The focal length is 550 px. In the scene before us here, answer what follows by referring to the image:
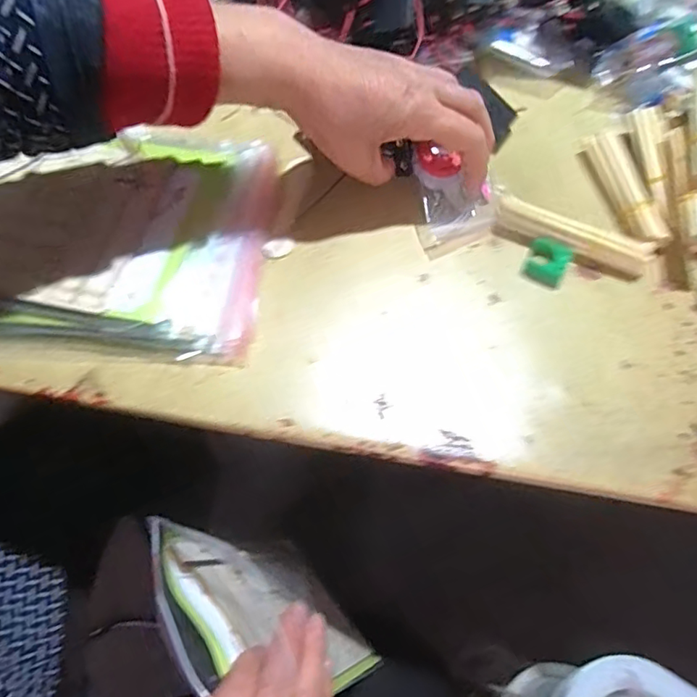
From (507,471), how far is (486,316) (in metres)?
0.100

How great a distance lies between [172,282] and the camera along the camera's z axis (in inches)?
13.18

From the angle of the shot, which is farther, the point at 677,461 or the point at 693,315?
the point at 693,315

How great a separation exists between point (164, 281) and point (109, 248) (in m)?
0.042

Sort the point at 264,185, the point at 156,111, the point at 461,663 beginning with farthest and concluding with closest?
1. the point at 461,663
2. the point at 264,185
3. the point at 156,111

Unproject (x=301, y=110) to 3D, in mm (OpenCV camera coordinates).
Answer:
(-27, -137, 316)

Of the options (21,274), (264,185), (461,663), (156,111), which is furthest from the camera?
(461,663)

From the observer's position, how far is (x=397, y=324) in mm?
350

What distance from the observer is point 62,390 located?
1.058ft

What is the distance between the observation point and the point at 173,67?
27.3cm

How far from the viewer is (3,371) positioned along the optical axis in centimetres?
32.6

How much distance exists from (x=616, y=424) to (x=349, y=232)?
0.687 ft

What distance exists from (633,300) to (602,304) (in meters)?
0.022

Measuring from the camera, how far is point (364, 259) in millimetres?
373

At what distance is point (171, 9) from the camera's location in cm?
27.6

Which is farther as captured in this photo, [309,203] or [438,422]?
[309,203]

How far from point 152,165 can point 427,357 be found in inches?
9.01

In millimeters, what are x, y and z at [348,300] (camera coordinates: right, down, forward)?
(0, -31, 357)

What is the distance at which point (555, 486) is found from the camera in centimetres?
30.6

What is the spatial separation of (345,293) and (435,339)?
0.216 feet

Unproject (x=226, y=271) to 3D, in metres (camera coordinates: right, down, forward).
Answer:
(-0.077, -0.049, 0.347)

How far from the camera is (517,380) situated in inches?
13.21

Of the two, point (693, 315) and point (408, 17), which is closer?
point (693, 315)
